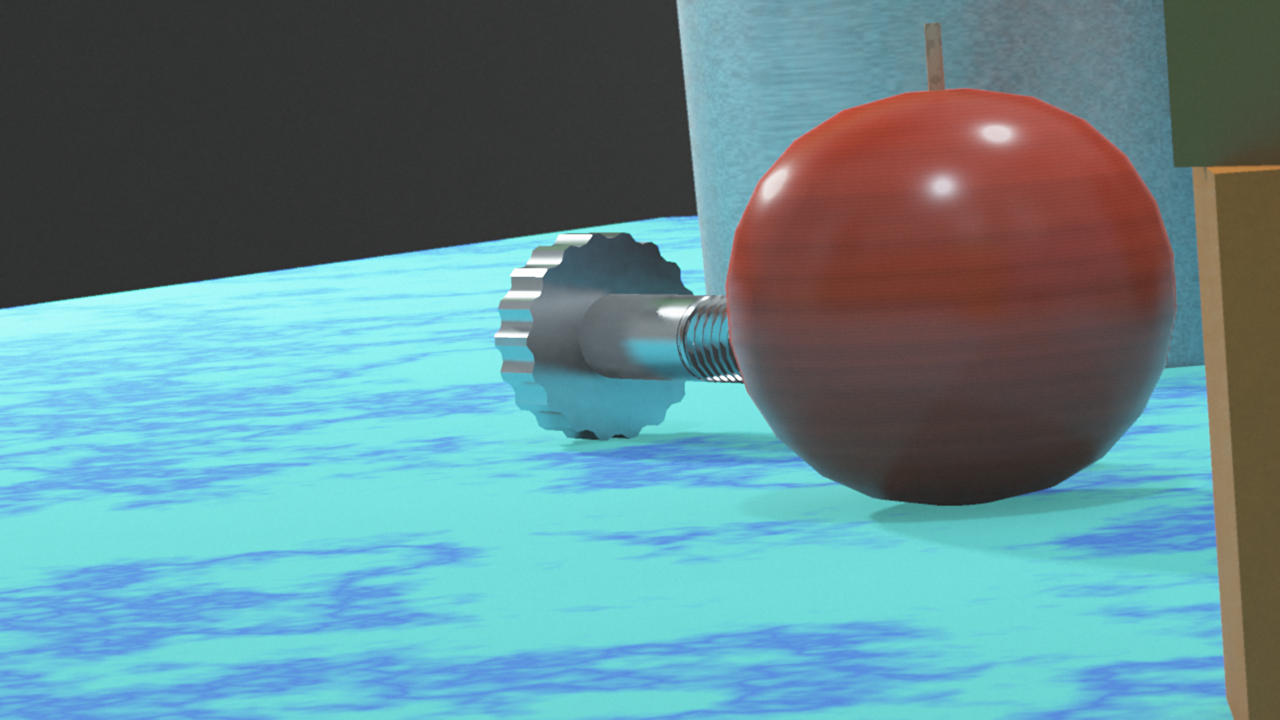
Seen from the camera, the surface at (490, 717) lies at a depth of 51 cm.
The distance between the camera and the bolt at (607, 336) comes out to 82 cm.
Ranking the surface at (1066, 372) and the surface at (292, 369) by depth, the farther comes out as the surface at (292, 369).
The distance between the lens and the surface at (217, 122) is 385 cm.
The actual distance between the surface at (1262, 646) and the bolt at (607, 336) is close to 40 cm.
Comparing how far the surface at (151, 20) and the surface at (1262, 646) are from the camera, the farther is the surface at (151, 20).
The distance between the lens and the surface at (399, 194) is 380 cm.
